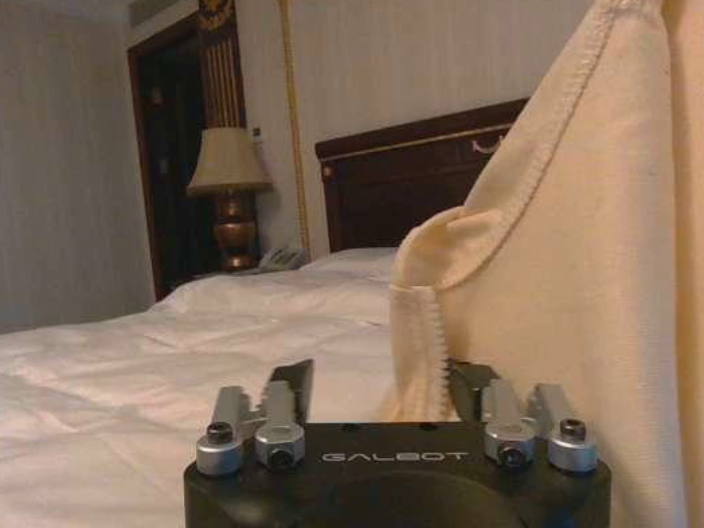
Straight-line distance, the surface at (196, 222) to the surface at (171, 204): 0.21 metres.
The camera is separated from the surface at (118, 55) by 3.64 metres.
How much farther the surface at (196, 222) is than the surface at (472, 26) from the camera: 1.73 metres.
